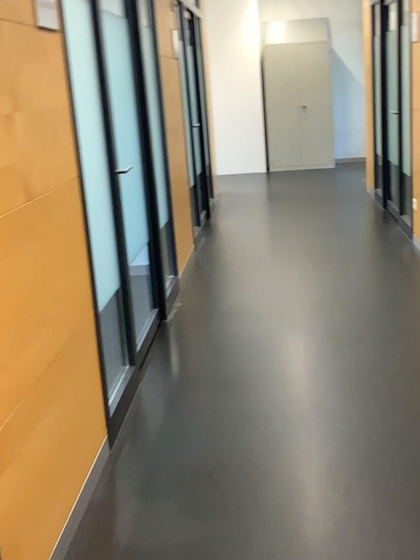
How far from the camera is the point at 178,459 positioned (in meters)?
2.76

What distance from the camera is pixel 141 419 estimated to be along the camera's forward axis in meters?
3.11

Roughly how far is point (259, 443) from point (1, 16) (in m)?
1.79

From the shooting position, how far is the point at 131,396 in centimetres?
332

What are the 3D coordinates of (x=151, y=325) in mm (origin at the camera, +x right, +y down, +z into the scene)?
(-331, 258, 4142)

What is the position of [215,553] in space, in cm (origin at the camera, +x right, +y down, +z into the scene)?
(2, 81, 220)

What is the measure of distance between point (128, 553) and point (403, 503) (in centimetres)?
89

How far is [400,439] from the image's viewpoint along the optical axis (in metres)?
2.74

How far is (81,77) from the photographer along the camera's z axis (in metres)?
2.76

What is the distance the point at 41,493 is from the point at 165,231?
2522 millimetres

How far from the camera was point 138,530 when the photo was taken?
7.72 ft

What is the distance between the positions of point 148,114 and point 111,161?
2.89 feet

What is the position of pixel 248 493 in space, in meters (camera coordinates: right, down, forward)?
(0.13, 0.72, 2.49)

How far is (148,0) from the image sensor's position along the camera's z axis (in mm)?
4265

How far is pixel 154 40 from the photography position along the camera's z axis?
14.5 ft

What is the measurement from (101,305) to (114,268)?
1.30 feet

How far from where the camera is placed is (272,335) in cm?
397
